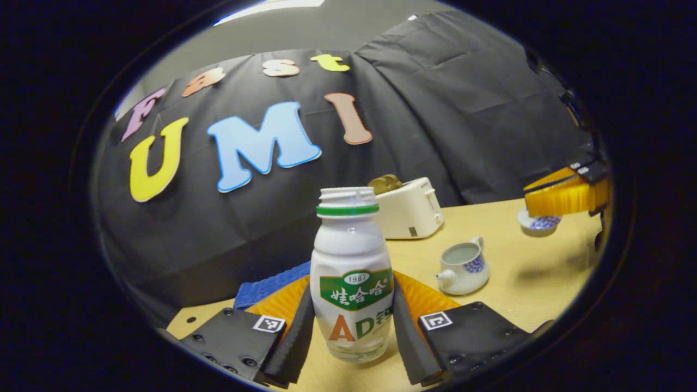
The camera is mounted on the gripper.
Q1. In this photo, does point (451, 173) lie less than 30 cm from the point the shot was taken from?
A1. no

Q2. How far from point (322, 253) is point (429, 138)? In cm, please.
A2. 73.8 cm

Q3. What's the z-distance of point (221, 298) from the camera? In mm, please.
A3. 377 mm

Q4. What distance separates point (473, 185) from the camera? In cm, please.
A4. 62.2 cm

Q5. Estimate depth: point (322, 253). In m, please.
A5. 0.096 m

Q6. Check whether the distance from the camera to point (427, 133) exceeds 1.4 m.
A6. no

